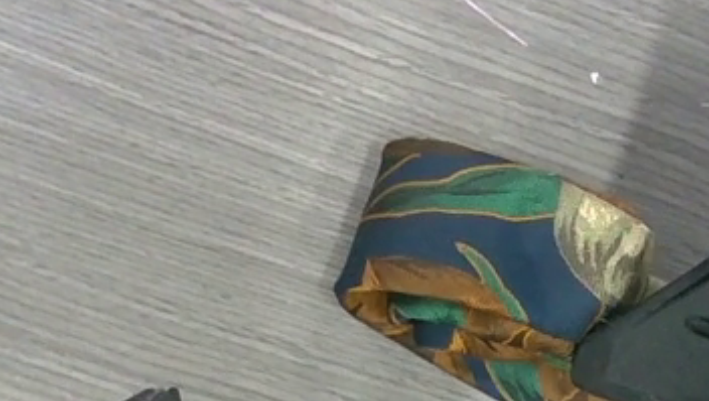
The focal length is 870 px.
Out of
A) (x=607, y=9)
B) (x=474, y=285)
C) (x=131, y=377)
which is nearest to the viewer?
(x=474, y=285)

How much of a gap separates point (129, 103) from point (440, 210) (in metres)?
0.096

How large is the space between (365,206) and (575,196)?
0.068 m

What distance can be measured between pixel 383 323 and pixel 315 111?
2.57 inches

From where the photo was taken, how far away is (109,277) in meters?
0.245

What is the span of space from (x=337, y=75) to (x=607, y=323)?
10.8cm

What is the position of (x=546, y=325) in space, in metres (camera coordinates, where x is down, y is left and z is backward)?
(0.030, -0.046, -0.205)

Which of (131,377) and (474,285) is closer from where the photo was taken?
(474,285)

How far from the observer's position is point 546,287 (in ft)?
0.671

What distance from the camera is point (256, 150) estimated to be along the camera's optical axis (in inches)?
10.01

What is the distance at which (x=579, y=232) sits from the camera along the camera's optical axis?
20.5 cm

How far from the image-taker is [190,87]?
0.838 ft

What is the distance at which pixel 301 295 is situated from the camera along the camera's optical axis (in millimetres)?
249

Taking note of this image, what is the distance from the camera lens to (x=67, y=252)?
0.804 feet

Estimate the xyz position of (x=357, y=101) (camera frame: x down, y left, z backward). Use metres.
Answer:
(-0.028, -0.001, -0.259)

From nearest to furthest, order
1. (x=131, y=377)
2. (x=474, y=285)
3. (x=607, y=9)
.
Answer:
(x=474, y=285)
(x=131, y=377)
(x=607, y=9)

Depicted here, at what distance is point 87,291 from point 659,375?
0.502 ft

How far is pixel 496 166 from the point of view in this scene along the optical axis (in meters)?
0.217

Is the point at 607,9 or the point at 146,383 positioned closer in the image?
the point at 146,383

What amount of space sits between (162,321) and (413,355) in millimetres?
72

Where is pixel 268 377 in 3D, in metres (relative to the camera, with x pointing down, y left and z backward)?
(0.050, 0.024, -0.244)

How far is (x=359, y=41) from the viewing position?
10.30 inches
